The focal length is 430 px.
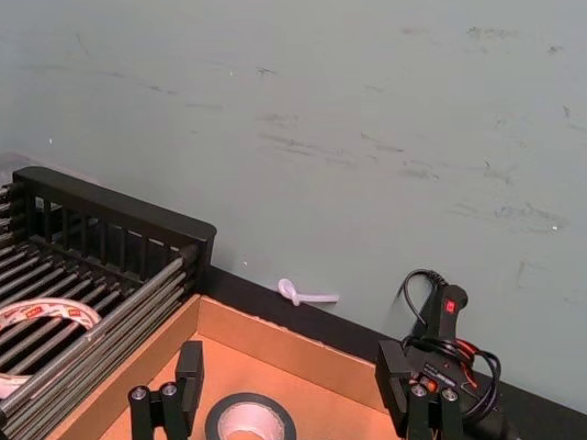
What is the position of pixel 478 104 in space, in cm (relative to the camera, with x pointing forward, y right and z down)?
(35.2, 14.8, -9.2)

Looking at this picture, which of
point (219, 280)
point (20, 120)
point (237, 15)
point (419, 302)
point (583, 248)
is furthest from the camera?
point (20, 120)

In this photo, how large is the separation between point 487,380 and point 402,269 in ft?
0.413

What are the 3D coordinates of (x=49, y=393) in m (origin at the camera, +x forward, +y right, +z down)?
(0.222, -0.130, 0.092)

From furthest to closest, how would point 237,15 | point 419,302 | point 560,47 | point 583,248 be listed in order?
1. point 419,302
2. point 237,15
3. point 583,248
4. point 560,47

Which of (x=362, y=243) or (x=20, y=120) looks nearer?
(x=362, y=243)

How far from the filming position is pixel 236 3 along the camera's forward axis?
39.3cm

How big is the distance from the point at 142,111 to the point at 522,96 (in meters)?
0.367

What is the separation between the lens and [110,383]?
0.266 m

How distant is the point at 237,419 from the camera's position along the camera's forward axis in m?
0.294

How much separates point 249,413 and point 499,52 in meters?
0.324

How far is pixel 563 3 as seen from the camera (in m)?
0.313

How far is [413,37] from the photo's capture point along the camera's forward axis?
1.156ft

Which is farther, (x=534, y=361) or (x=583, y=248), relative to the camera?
(x=534, y=361)

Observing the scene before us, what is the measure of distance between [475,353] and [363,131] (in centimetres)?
21.4

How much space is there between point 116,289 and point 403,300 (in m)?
0.276

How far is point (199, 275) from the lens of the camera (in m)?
0.373

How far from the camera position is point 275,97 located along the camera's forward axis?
16.09 inches

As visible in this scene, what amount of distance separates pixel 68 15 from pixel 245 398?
44.0 centimetres

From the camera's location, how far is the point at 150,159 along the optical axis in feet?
1.588

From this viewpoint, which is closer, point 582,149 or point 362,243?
point 582,149

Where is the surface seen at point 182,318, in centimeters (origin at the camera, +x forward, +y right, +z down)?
(34.7, -9.0, 8.0)

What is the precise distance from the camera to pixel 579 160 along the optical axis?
339 millimetres
